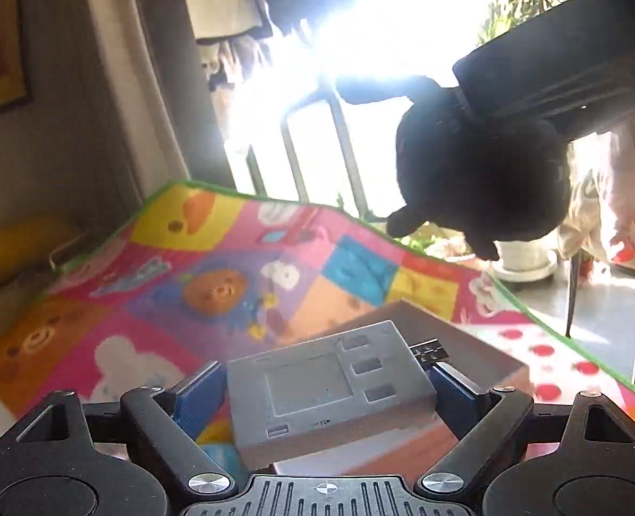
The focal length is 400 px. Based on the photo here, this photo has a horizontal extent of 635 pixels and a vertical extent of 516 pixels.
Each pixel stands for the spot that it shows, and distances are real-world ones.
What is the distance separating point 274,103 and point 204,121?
2355 mm

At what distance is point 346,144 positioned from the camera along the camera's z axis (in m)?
2.782

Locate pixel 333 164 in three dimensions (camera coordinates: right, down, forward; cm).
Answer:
(12.6, -72.8, 305.3)

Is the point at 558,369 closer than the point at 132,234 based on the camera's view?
Yes

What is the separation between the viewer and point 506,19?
1308 mm

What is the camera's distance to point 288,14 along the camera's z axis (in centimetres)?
164.2

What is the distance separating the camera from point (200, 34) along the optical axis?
4.999 ft

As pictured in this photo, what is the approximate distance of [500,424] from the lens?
77 mm

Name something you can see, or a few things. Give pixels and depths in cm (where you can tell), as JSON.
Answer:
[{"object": "plush toy", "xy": [477, 171]}, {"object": "colourful play mat", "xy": [138, 302], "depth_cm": 46.6}, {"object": "black plug", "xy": [431, 349]}, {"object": "brown cardboard box", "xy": [477, 345], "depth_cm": 31.6}]

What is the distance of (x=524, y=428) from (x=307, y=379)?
7.9 cm

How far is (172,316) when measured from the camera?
17.87 inches

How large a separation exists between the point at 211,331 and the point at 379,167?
2.510 meters

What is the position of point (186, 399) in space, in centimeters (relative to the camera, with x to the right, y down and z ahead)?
(-4.0, 4.3, 11.1)

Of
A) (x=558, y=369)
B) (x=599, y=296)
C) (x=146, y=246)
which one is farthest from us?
(x=599, y=296)

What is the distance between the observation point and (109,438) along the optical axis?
8.1cm

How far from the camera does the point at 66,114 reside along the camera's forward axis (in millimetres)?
1034

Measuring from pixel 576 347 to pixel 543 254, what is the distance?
144.5 cm

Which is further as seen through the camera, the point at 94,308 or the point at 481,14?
the point at 481,14
